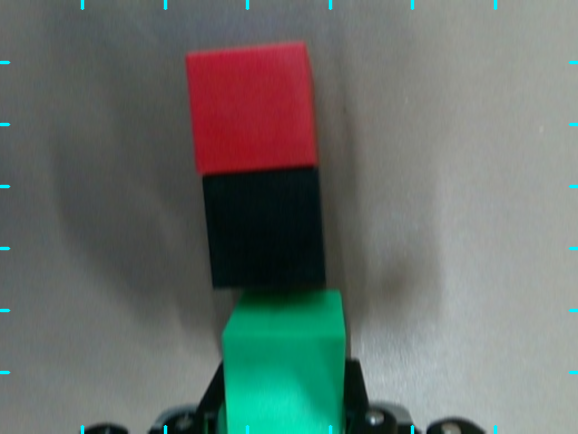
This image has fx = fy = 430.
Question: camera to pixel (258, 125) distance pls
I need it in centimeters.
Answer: 12.4 cm

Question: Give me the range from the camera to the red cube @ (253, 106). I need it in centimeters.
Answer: 12.4 cm

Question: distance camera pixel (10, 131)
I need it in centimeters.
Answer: 17.0 cm

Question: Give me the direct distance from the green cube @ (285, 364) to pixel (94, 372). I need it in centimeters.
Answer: 9.8 cm

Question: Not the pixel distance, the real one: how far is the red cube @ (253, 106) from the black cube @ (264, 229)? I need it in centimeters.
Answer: 3.5 cm

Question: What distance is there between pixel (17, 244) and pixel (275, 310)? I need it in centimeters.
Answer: 11.0 cm

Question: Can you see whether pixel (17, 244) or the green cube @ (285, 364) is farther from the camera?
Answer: pixel (17, 244)

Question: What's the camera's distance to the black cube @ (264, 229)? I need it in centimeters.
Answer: 12.8 cm

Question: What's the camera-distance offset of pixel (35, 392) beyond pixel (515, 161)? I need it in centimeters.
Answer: 2.8 cm

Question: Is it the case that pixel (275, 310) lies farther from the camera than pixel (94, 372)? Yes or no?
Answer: no

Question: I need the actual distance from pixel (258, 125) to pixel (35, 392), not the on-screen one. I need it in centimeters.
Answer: 14.9 cm

